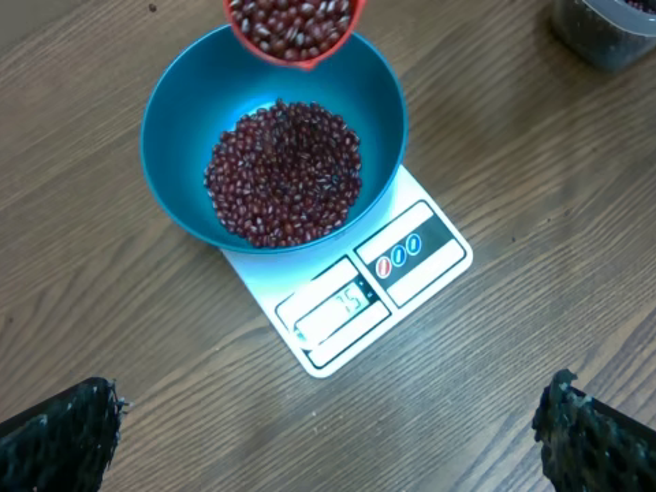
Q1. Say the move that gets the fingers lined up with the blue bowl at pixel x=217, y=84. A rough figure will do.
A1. Left by 8 cm, up by 4 cm.

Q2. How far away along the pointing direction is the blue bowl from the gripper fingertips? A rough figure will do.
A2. 27 cm.

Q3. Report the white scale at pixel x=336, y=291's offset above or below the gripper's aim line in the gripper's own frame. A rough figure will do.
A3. Down by 10 cm.

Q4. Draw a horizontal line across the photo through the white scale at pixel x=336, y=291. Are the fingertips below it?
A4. Yes.

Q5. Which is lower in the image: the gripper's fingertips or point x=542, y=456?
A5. Point x=542, y=456.

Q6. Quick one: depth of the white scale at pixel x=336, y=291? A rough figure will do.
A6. 33 cm.

